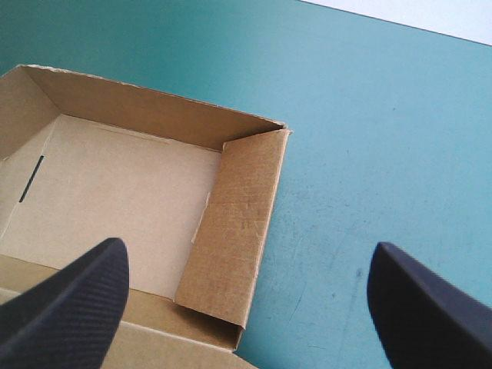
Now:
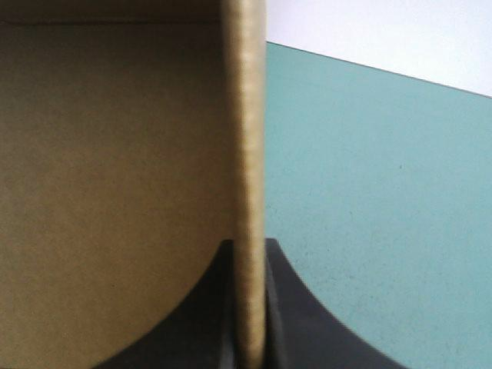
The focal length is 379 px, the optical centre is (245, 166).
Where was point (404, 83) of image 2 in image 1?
[400, 31]
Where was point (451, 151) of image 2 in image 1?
[442, 93]
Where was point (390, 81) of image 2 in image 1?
[387, 30]
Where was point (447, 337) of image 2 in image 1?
[430, 254]
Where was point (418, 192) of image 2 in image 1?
[409, 131]
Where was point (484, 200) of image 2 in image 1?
[470, 137]
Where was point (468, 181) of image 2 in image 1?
[456, 121]
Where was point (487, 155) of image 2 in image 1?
[475, 97]
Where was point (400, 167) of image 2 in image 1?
[394, 109]
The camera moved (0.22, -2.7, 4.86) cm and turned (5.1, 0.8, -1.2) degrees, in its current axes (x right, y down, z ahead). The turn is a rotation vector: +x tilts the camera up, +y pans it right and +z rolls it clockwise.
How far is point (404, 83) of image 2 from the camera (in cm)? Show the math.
Same point in image 1: (400, 31)
Lens distortion: small
Corrected for the turn = (400, 31) rotated by (-5.1, -0.8, 1.2) degrees = (392, 72)
Shift in x = 392 - 404 = -12 px
Pixels from centre = 392 - 245 = 147 px
Depth = (focal length · move right - pixels from centre · move ahead) / shift = (379 · 0.22 - 147 · 4.86) / (-12) = (83.38 - 714.42) / (-12) = -631.04 / (-12) = 52.6 cm
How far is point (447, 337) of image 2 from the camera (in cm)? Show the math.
Same point in image 1: (430, 254)
Lens distortion: small
Corrected for the turn = (430, 254) rotated by (-5.1, -0.8, 1.2) degrees = (426, 294)
Shift in y = 294 - 337 = -43 px
Pixels from centre = 294 - 166 = 128 px
Depth = (focal length · move down - pixels from centre · move ahead) / shift = (379 · (-2.7) - 128 · 4.86) / (-43) = (-1023.3 - 622.08) / (-43) = -1645.38 / (-43) = 38.3 cm
